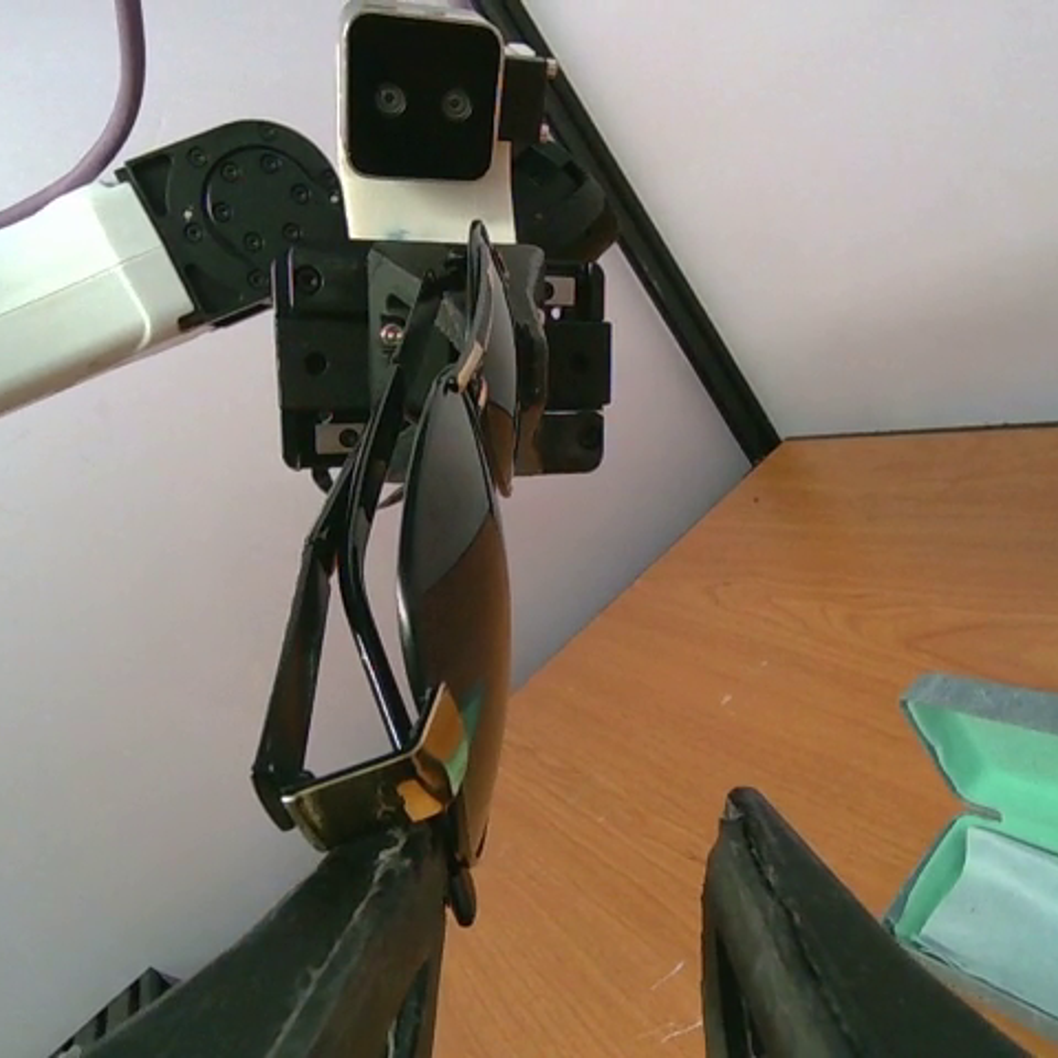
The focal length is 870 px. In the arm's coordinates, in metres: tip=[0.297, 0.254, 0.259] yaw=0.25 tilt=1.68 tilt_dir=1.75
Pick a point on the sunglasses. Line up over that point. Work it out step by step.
Sunglasses: at (452, 554)
Spot straight below the gripper: (576, 818)
Offset right in the image ≈ 0.004 m
Offset up in the image ≈ 0.005 m
Image right, in the arm's axes = (cos(yaw), sin(yaw)) = (cos(0.25), sin(0.25)) = (0.969, 0.247)
Image up, in the arm's axes = (-sin(yaw), cos(yaw)) = (-0.247, 0.969)
Move = offset right · image right + offset up · image up = 0.004 · (0.969, 0.247) + 0.005 · (-0.247, 0.969) = (0.003, 0.006) m
Target = tip + move = (0.297, 0.254) + (0.003, 0.006) = (0.300, 0.260) m
Length of the move = √(0.003² + 0.006²) = 0.007 m
Already lined up (within 0.02 m)? 0.007 < 0.02, so yes
